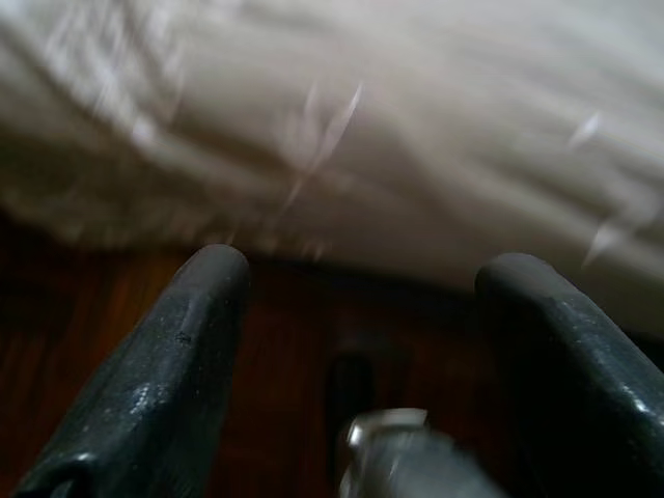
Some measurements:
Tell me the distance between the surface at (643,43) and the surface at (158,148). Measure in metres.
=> 0.292
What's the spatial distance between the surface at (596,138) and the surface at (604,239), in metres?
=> 0.059
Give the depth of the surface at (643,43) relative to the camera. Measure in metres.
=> 0.241
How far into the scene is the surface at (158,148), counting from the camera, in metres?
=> 0.246
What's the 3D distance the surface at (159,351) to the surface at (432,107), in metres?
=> 0.213
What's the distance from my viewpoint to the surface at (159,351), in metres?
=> 0.060
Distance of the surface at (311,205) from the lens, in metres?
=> 0.258
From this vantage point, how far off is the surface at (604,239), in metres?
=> 0.244
